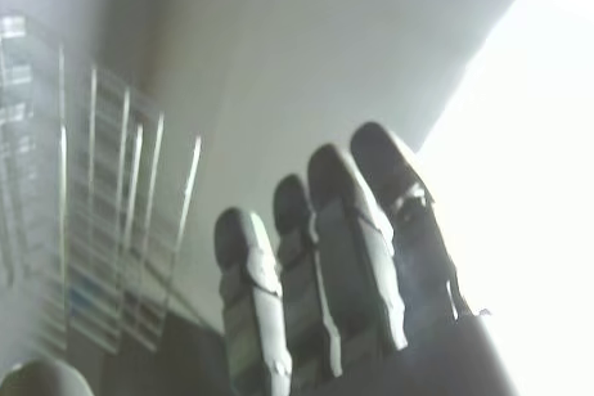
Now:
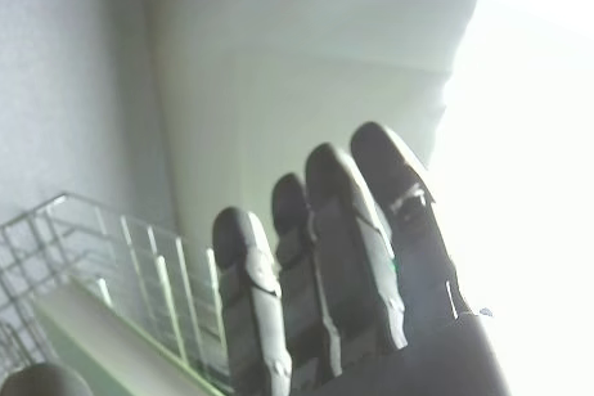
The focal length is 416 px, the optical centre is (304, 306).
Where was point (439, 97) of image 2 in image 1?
[458, 71]
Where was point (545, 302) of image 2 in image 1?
[479, 302]
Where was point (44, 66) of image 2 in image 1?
out of view
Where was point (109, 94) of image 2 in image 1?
out of view
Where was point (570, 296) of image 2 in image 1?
[501, 301]
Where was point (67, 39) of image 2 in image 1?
out of view
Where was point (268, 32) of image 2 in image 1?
out of view
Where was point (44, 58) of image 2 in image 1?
out of view
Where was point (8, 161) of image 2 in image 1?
out of view
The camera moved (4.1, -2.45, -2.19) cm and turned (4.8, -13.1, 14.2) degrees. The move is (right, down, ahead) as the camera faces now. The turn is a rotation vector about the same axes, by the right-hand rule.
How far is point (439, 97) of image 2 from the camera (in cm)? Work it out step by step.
Same point in image 1: (458, 71)
Lens distortion: small
Without the rotation = (458, 71) rotated by (-4.8, 13.1, -14.2) degrees = (501, 51)
Parallax in x = 501 - 439 = 62 px
Pixels from centre = 501 - 304 = 197 px
Depth = (focal length * move right - pixels from centre * move ahead) / parallax = (416 * 4.1 - 197 * (-2.19)) / 62 = (1705.6 - (-431.43)) / 62 = 2137.03 / 62 = 34.5 cm
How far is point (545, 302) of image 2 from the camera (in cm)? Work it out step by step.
Same point in image 1: (479, 302)
Lens distortion: small
Without the rotation = (479, 302) rotated by (-4.8, 13.1, -14.2) degrees = (601, 277)
Parallax in x = 601 - 545 = 56 px
Pixels from centre = 601 - 304 = 297 px
Depth = (focal length * move right - pixels from centre * move ahead) / parallax = (416 * 4.1 - 297 * (-2.19)) / 56 = (1705.6 - (-650.43)) / 56 = 2356.03 / 56 = 42.1 cm
